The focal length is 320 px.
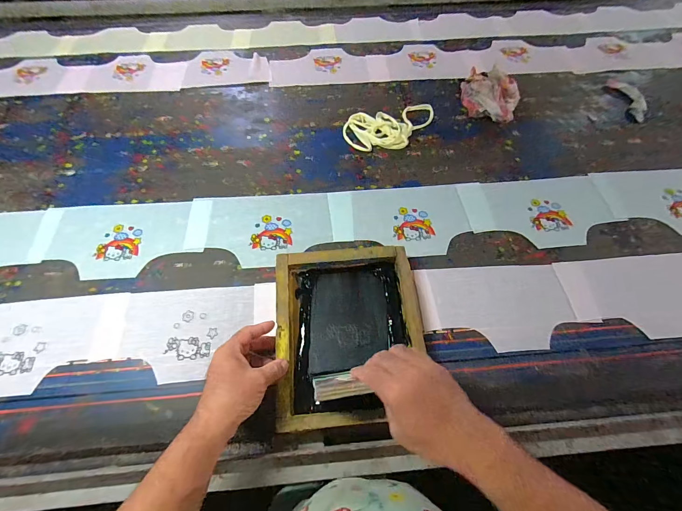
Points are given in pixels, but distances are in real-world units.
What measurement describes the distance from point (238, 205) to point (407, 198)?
0.346 meters

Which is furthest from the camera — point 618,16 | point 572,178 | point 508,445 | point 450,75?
point 618,16

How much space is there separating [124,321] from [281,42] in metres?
0.845

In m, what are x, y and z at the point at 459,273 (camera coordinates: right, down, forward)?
(0.218, 0.033, 0.581)

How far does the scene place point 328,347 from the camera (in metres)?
0.518

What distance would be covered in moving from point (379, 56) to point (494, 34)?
37.3 cm

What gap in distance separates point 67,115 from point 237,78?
1.356ft

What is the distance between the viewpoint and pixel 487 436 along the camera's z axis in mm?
316

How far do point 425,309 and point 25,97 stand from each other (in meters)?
1.087

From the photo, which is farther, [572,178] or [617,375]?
[572,178]

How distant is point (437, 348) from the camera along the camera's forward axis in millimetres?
517

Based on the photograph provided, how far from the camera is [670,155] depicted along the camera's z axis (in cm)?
70.8

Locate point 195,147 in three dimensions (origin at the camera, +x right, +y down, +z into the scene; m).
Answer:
(-0.333, -0.246, 0.719)

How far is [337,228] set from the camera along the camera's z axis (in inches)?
24.39

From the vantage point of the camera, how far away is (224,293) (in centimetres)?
55.6

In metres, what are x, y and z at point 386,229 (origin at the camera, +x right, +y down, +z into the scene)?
(0.091, -0.051, 0.621)

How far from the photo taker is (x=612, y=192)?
0.656 m

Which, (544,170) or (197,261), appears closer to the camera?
(197,261)

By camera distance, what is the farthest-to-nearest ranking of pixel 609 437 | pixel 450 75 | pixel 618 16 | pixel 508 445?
pixel 618 16 → pixel 450 75 → pixel 609 437 → pixel 508 445

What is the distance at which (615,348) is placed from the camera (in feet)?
1.742

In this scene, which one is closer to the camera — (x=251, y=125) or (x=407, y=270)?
(x=407, y=270)

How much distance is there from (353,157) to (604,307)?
1.821 ft

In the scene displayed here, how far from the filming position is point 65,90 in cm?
80.4
